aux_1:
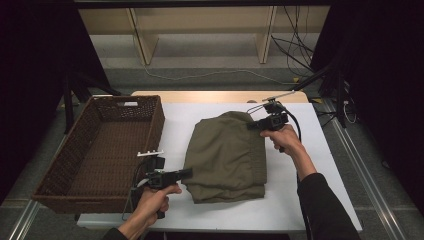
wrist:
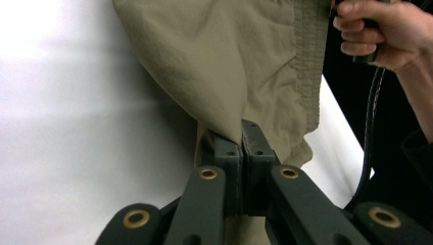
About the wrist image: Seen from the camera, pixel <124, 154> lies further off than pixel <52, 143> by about 26 mm.
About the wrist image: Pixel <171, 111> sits 210 mm from the camera.
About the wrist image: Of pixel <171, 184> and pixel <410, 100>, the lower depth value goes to pixel <171, 184>.
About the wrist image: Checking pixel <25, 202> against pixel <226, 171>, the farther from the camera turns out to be pixel <25, 202>.
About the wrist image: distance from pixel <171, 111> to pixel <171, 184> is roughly 67 mm
